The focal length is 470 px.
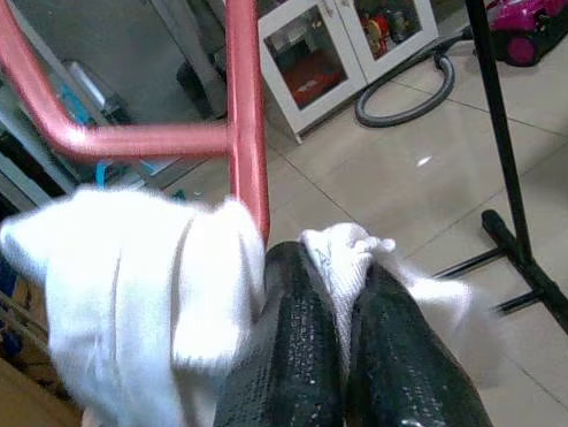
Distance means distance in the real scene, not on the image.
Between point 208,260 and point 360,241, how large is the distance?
0.030 m

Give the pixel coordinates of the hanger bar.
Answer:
(244, 112)

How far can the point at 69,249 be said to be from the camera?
0.312 feet

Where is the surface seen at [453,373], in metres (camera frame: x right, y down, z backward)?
(0.022, 0.021, -0.060)

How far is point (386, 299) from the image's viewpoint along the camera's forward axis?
72 mm

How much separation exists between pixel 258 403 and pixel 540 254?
1.014 metres

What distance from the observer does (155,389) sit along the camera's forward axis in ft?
0.270

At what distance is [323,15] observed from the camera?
1.593m

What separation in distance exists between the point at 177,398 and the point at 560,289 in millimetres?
952

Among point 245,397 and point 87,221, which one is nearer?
point 245,397

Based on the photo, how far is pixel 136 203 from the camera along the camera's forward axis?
101 mm

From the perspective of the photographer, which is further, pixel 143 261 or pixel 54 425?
pixel 54 425

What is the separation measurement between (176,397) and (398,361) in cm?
4.2

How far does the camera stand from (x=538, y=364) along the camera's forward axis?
0.788m

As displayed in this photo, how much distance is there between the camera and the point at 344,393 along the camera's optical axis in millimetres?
68

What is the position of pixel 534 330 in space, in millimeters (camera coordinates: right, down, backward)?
(458, 215, -831)

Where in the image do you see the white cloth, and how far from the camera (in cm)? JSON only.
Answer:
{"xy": [133, 286], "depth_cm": 8.5}

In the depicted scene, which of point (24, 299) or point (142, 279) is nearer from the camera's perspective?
point (142, 279)

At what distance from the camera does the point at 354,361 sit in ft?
0.223
